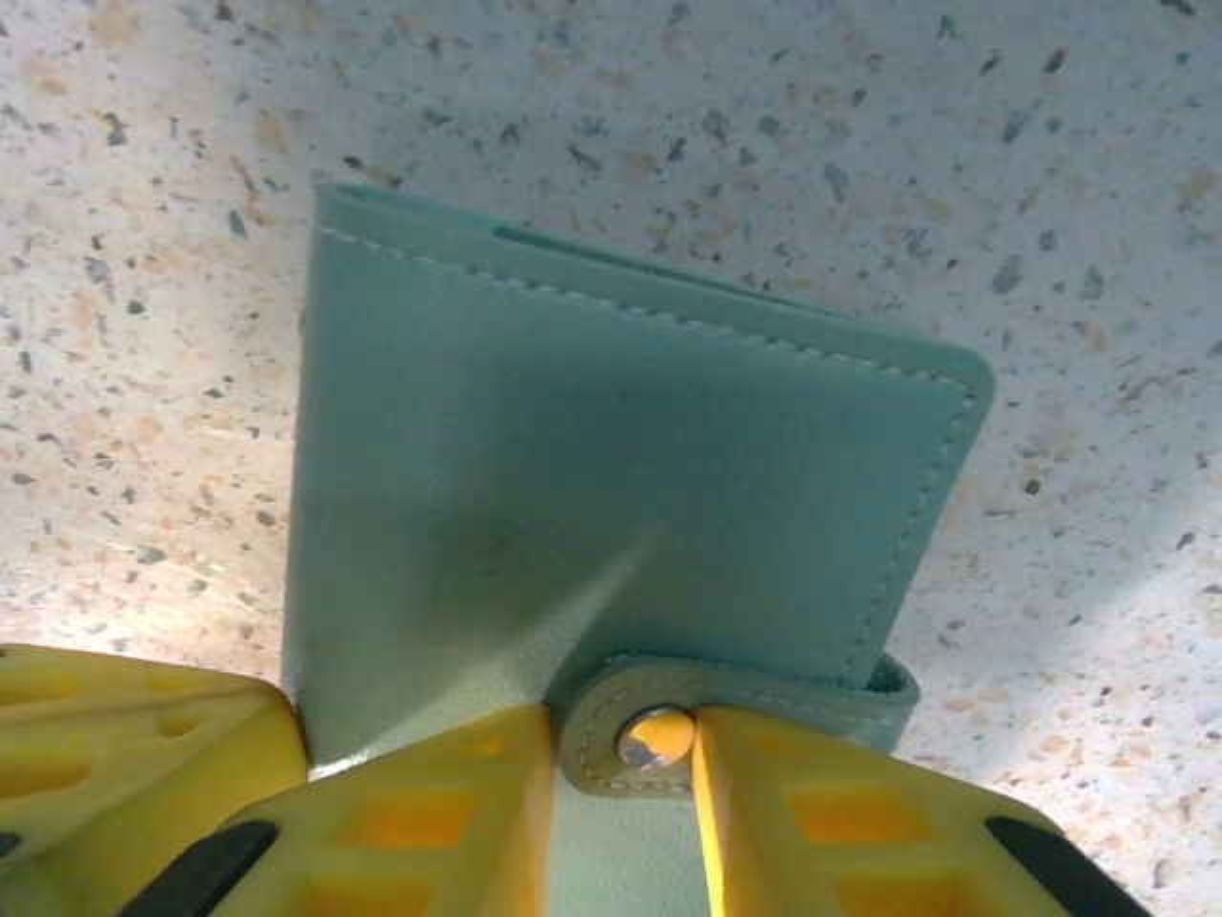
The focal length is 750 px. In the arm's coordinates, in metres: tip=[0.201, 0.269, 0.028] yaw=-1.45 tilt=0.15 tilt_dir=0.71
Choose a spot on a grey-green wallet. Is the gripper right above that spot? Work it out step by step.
Grey-green wallet: pixel (604, 486)
Spot straight below the gripper: (624, 744)
Offset right in the image ≈ -0.002 m
Offset up in the image ≈ 0.035 m
Image right, in the arm's axes = (cos(yaw), sin(yaw)) = (cos(-1.45), sin(-1.45)) = (0.121, -0.993)
Image up, in the arm's axes = (-sin(yaw), cos(yaw)) = (0.993, 0.121)
Move = offset right × image right + offset up × image up = -0.002 × (0.121, -0.993) + 0.035 × (0.993, 0.121) = (0.035, 0.006) m
New position = tip + move = (0.201, 0.269) + (0.035, 0.006) = (0.236, 0.275) m
Distance to move = √(0.035² + 0.006²) = 0.036 m
Lined up (within 0.02 m)? 0.036 ≥ 0.02, so no
